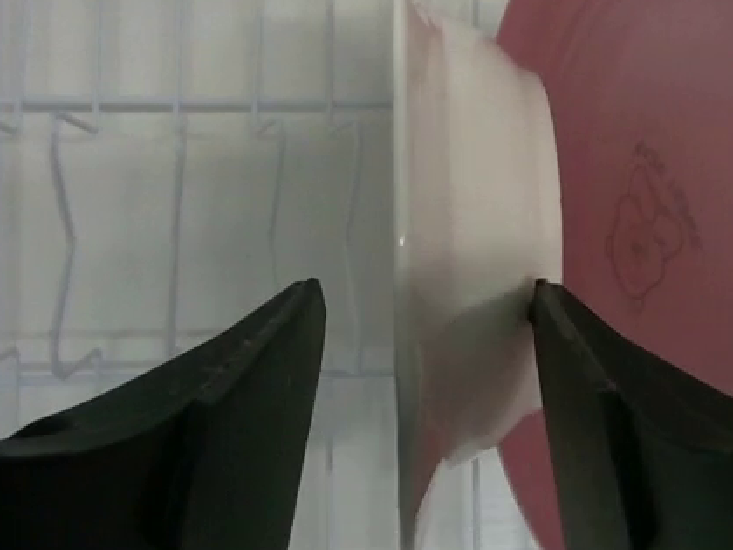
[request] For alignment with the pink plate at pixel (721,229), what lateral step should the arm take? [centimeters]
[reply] Right: 7.0 centimeters
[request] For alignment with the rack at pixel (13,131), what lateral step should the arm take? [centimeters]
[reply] Left: 17.6 centimeters
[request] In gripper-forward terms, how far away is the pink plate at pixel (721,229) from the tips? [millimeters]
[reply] About 18 millimeters
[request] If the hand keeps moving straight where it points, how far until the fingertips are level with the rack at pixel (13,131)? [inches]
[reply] About 5.0 inches
